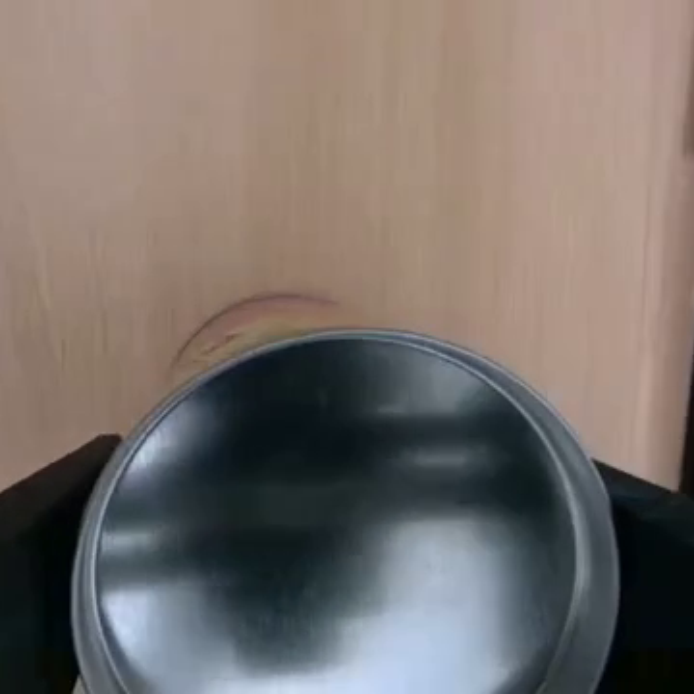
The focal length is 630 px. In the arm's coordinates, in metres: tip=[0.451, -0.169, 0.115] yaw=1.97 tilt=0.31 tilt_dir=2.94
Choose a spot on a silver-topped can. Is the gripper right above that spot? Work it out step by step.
Silver-topped can: at (346, 506)
Going straight down, the gripper lands at: (325, 458)
Gap right in the image ~ -0.004 m
Gap up in the image ~ 0.001 m
Image right, in the arm's axes = (cos(yaw), sin(yaw)) = (cos(1.97), sin(1.97)) = (-0.389, 0.921)
Image up, in the arm's axes = (-sin(yaw), cos(yaw)) = (-0.921, -0.389)
Move = gap right * image right + gap up * image up = -0.004 * (-0.389, 0.921) + 0.001 * (-0.921, -0.389) = (0.001, -0.004) m
New position = tip + move = (0.451, -0.169) + (0.001, -0.004) = (0.452, -0.173) m
Distance to move = sqrt(0.001**2 + (-0.004)**2) = 0.004 m
Lined up (within 0.02 m)? 0.004 < 0.02, so yes
